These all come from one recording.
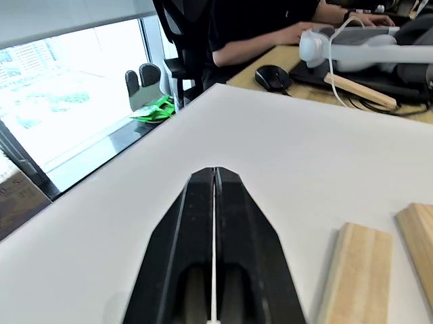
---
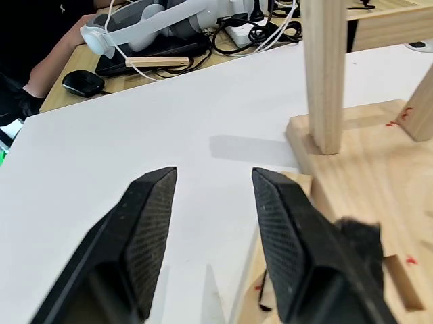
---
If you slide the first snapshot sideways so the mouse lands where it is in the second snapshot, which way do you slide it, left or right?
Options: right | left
left
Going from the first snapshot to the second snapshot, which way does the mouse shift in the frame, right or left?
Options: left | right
left
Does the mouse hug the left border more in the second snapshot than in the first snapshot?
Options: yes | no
yes
